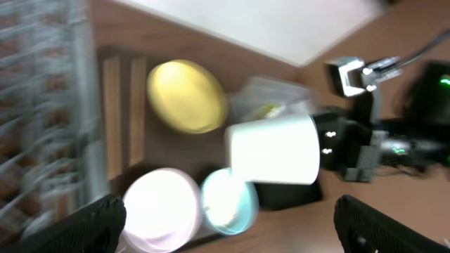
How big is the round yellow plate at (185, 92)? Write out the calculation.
Real span ≈ 18.3 cm
Edges: (169, 61), (204, 132)
Apparent span = √((204 − 169)² + (132 − 61)²) = 79 px
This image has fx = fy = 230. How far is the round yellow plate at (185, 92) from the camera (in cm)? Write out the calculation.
Depth = focal length × real span ÷ apparent span = 230 × 18.3 ÷ 79 = 53.3 cm
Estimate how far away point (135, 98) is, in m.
0.451
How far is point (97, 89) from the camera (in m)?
0.407
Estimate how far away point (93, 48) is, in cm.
43.9
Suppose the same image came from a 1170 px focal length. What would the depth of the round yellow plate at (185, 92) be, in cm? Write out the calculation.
Depth = focal length × real span ÷ apparent span = 1170 × 18.3 ÷ 79 = 271.0 cm
